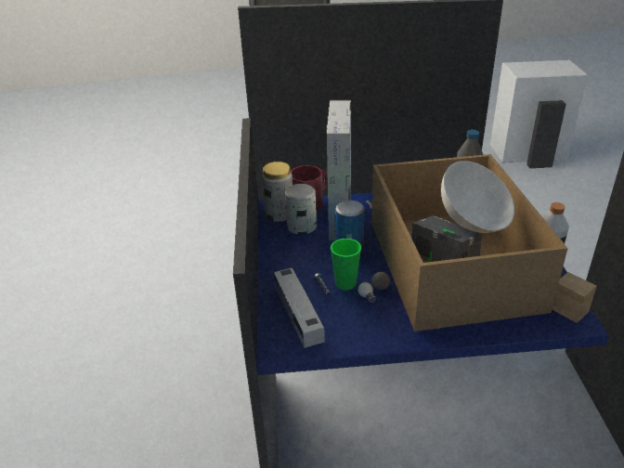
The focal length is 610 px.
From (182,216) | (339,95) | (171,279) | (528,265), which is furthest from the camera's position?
(182,216)

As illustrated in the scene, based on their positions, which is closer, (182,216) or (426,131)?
(426,131)

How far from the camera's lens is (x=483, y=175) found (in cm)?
135.5

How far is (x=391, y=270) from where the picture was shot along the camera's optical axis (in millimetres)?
1383

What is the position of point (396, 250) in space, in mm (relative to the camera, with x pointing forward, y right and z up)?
(1315, 184, -35)

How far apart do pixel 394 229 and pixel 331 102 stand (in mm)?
371

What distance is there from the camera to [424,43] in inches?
68.43

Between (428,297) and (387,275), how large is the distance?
0.538 ft

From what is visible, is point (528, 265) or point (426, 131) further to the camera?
point (426, 131)

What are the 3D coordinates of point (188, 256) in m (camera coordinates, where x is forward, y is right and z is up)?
(2.671, -0.531, -0.098)

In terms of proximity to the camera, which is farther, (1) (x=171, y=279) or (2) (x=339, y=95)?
(1) (x=171, y=279)

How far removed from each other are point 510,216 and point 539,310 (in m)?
0.210

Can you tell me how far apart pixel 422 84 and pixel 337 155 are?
59.3 cm

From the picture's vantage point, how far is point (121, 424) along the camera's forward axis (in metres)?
1.959

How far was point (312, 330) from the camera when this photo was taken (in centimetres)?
118.8

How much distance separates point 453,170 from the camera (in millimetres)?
1328

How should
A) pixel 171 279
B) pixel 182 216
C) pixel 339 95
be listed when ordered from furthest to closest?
pixel 182 216 > pixel 171 279 > pixel 339 95

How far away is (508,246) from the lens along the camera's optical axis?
1.421 metres

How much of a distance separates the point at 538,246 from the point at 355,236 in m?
0.406

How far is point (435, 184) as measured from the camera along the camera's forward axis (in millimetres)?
1504

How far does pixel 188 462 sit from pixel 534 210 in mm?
1247

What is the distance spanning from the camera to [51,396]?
6.784 feet

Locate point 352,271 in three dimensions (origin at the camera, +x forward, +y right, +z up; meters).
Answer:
(1.312, 0.088, -0.081)
